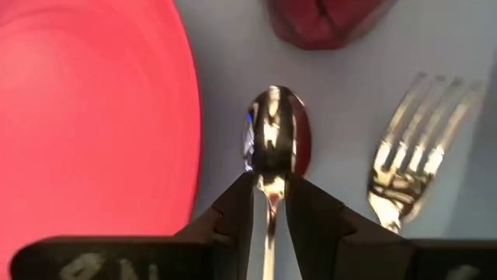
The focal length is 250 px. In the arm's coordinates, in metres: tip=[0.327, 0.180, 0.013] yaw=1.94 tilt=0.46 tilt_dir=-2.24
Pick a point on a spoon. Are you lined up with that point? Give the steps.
Spoon: pixel (273, 127)
Going straight down, the gripper lands at: (275, 181)
Gap right in the picture ≈ -0.001 m
Gap up in the picture ≈ 0.025 m
Picture right, in the arm's axes = (cos(yaw), sin(yaw)) = (cos(1.94), sin(1.94)) = (-0.361, 0.933)
Picture up, in the arm's axes = (-sin(yaw), cos(yaw)) = (-0.933, -0.361)
Move = gap right × picture right + gap up × picture up = -0.001 × (-0.361, 0.933) + 0.025 × (-0.933, -0.361) = (-0.023, -0.010) m
Target = tip + move = (0.327, 0.180) + (-0.023, -0.010) = (0.304, 0.170) m
Length of the move = √((-0.023)² + (-0.010)²) = 0.025 m
Lined up (within 0.02 m)? 0.025 ≥ 0.02, so no
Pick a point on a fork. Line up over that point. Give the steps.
Fork: pixel (411, 148)
Going straight down, the gripper lands at: (275, 181)
Gap right in the picture ≈ 0.064 m
Gap up in the picture ≈ 0.015 m
Picture right, in the arm's axes = (cos(yaw), sin(yaw)) = (cos(1.94), sin(1.94)) = (-0.361, 0.933)
Picture up, in the arm's axes = (-sin(yaw), cos(yaw)) = (-0.933, -0.361)
Move = gap right × picture right + gap up × picture up = 0.064 × (-0.361, 0.933) + 0.015 × (-0.933, -0.361) = (-0.037, 0.054) m
Target = tip + move = (0.327, 0.180) + (-0.037, 0.054) = (0.290, 0.234) m
Length of the move = √((-0.037)² + 0.054²) = 0.065 m
Already lined up (within 0.02 m)? 0.065 ≥ 0.02, so no
